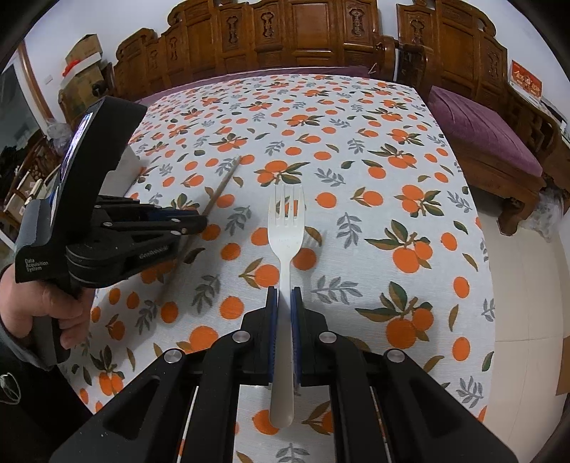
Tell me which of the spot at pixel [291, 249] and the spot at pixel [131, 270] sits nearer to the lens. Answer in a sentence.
The spot at pixel [131, 270] is the nearer one.
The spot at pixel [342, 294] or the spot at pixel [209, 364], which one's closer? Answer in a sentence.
The spot at pixel [209, 364] is nearer.
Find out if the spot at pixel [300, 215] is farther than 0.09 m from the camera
Yes
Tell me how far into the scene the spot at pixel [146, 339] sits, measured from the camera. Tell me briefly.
Maybe 0.160 m.
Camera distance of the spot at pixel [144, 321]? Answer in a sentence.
It's 0.170 m away.
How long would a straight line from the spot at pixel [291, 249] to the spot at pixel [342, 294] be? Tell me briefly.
Close to 0.057 m.
